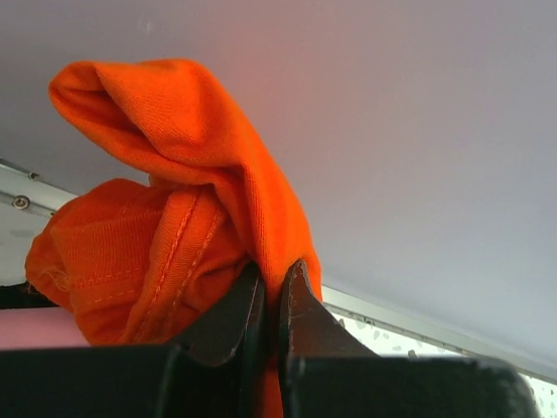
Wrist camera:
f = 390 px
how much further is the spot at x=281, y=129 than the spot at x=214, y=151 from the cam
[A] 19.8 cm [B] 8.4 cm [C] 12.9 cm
[C] 12.9 cm
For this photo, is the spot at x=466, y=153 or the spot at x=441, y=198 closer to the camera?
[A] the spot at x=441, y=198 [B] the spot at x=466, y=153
[B] the spot at x=466, y=153
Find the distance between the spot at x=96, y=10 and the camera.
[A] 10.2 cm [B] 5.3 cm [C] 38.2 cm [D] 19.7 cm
[D] 19.7 cm
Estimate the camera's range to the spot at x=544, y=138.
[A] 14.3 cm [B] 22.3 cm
[B] 22.3 cm
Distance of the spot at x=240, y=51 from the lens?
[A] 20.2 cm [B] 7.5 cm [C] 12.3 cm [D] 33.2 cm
[A] 20.2 cm
